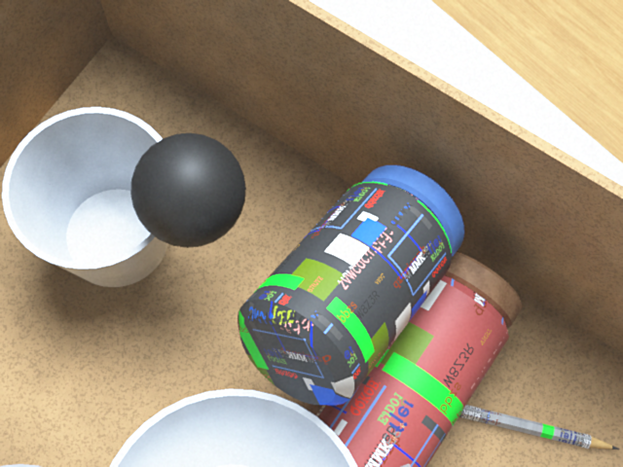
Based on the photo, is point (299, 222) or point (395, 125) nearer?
point (395, 125)

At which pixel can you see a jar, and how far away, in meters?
(351, 285), 0.457 meters

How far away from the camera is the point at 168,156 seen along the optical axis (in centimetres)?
47.6

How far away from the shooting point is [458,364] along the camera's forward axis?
51.4 centimetres

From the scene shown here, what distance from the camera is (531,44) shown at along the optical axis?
1367 millimetres

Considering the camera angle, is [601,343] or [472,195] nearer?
[472,195]

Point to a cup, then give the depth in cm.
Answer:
[83,196], 60.2 cm

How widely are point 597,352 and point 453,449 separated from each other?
0.103 metres

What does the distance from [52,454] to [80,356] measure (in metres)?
0.057

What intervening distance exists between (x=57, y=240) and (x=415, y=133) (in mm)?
220

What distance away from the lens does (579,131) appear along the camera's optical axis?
0.635m

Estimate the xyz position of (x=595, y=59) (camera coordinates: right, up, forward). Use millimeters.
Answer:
(384, 235, 1361)

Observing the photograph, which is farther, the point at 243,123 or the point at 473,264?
the point at 243,123

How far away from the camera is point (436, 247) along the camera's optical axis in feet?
1.609

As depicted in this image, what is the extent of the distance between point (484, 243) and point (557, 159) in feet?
0.440

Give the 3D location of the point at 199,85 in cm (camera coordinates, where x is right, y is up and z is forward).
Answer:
(-7.0, 9.3, 63.0)

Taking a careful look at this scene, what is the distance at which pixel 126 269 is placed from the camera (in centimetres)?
54.1

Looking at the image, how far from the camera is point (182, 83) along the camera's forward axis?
2.094 ft

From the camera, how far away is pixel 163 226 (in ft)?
1.572
